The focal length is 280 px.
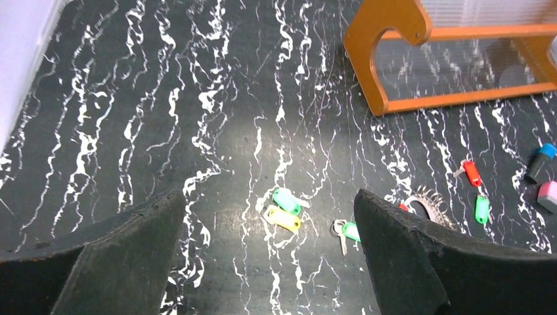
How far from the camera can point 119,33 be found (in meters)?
0.480

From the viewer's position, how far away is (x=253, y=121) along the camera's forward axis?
1.549 ft

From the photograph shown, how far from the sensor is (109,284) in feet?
0.266

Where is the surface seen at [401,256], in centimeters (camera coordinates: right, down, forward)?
(4.4, 3.3, 9.6)

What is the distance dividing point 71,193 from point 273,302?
306 millimetres

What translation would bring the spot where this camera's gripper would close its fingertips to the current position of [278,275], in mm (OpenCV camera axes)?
(10, 142, 242)

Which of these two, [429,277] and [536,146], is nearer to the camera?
[429,277]

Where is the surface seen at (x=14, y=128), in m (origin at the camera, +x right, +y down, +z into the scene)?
(-0.360, -0.044, 0.389)

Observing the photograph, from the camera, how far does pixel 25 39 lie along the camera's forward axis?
1.401 feet

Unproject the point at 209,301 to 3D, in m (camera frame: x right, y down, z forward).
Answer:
(-0.083, 0.182, 0.363)

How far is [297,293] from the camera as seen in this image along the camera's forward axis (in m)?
0.388

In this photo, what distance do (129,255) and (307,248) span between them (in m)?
0.350

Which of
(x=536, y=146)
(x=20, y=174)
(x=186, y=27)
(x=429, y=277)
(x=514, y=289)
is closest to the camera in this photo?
(x=514, y=289)

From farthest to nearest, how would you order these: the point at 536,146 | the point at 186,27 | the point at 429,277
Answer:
the point at 536,146 → the point at 186,27 → the point at 429,277

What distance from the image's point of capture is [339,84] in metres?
0.539

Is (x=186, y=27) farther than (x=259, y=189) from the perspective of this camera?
Yes

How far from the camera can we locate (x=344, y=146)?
0.491 metres

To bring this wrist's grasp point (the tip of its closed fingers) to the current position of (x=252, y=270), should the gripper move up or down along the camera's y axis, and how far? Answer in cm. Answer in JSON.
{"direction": "down", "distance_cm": 13.3}

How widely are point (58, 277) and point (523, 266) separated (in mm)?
92

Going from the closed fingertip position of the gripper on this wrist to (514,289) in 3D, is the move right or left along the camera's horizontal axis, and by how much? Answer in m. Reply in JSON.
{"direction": "right", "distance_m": 0.048}

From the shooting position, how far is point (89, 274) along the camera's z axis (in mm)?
72

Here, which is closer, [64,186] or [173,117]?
[64,186]

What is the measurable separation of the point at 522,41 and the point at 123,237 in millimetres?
945

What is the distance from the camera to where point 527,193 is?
538 millimetres

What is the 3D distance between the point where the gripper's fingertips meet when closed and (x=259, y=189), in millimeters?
283

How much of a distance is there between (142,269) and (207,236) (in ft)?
0.986

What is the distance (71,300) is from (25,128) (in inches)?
17.68
